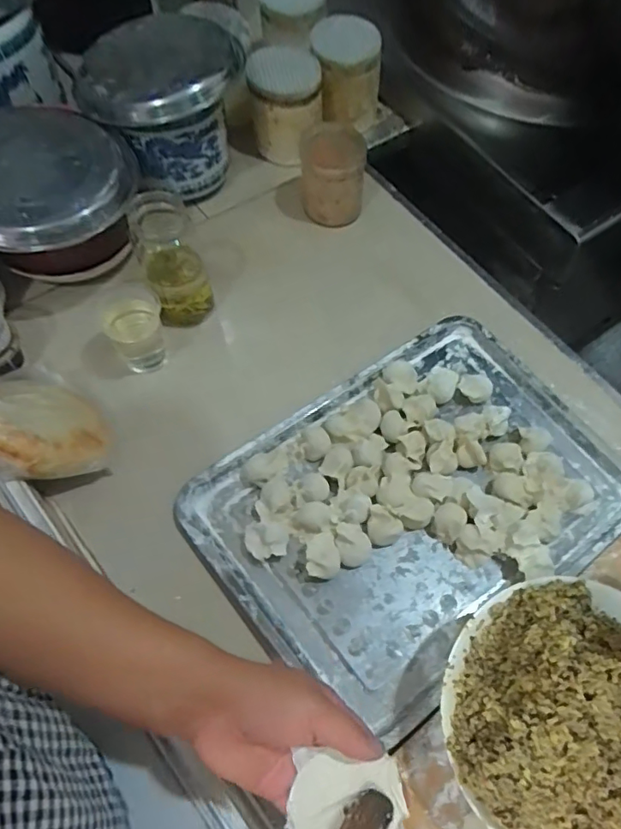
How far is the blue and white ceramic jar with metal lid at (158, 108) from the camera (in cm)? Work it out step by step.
Edge pixels: (183, 12), (185, 203)
Actual size ≈ 24.3 cm
Size in pixels = sqrt((185 - 183)^2 + (203 - 12)^2) = 191 px
Focal length ≈ 550 px
Depth = focal length * actual size / size in pixels = 550 * 24.3 / 191 = 70.0 cm
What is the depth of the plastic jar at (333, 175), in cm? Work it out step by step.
Edge pixels: (333, 123), (333, 228)
Actual size ≈ 14.3 cm
Size in pixels = 228 - 123 = 105 px
Depth = focal length * actual size / size in pixels = 550 * 14.3 / 105 = 74.9 cm
